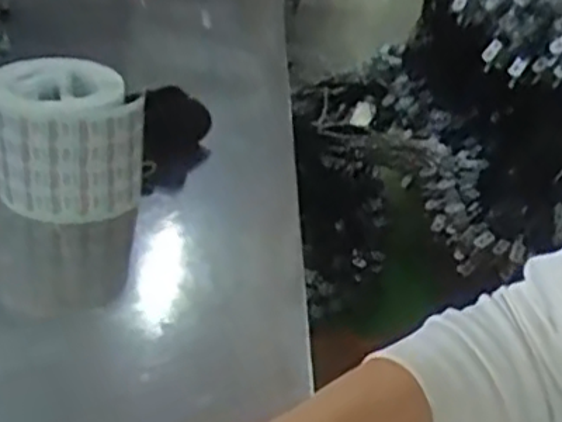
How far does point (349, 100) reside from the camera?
248.4 centimetres

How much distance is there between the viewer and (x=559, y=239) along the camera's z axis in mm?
1606

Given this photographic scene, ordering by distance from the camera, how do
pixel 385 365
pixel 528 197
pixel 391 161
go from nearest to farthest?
pixel 385 365, pixel 528 197, pixel 391 161

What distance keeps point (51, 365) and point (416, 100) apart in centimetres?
206.0

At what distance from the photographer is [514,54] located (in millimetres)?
1525

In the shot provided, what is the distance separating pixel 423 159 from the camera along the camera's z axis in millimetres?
1941

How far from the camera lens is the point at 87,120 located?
25.73 inches

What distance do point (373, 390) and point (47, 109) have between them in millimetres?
394

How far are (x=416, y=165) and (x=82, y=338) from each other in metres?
1.474

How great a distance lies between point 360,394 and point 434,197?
1465 millimetres

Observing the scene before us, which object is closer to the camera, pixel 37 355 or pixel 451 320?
pixel 451 320

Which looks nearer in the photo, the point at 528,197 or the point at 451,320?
the point at 451,320

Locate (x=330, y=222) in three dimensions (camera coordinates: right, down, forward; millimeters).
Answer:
(138, 33, 2209)

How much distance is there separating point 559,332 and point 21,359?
0.350 meters

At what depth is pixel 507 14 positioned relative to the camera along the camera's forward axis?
152.0 cm

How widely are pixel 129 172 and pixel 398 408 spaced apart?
43.6 cm

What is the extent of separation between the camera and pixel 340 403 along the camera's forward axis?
0.371m

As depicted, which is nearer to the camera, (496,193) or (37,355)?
(37,355)

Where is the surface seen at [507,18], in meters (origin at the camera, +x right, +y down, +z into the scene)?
(0.433, -0.366, 1.517)

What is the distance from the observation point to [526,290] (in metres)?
0.404

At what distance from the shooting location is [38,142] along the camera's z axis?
66.7cm

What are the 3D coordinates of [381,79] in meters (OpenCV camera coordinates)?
(0.349, -0.457, 2.771)

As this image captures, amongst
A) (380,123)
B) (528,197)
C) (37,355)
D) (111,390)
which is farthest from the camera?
(380,123)
